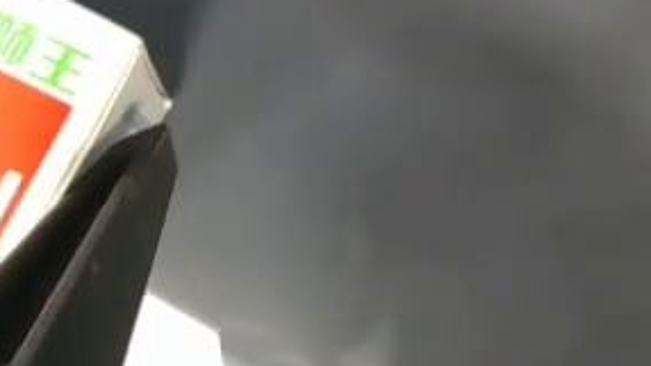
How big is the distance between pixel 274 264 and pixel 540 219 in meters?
0.072

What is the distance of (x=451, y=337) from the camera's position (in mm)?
195

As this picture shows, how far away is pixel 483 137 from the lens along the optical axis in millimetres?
199

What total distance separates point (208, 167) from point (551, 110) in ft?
0.306

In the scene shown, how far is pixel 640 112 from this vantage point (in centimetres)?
20.4

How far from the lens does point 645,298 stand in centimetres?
20.2

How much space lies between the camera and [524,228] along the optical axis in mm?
199

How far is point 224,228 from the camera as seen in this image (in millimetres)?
187

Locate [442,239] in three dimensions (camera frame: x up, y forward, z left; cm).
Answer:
(-1.5, 19.5, -3.2)

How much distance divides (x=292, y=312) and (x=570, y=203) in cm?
8.1

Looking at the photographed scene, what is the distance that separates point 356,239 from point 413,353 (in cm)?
3.3

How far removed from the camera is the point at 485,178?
0.650 feet

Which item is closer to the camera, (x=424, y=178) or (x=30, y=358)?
(x=30, y=358)

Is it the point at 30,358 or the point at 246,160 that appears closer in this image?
the point at 30,358

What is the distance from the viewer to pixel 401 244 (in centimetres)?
19.4

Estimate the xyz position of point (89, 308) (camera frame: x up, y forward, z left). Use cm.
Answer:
(-1.5, 9.5, 2.8)

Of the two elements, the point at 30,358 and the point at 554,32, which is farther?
the point at 554,32

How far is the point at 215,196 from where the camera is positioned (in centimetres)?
18.7

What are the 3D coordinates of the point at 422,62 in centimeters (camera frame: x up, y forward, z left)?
(3.2, 19.7, -2.7)

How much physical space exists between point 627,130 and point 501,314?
6.3 cm
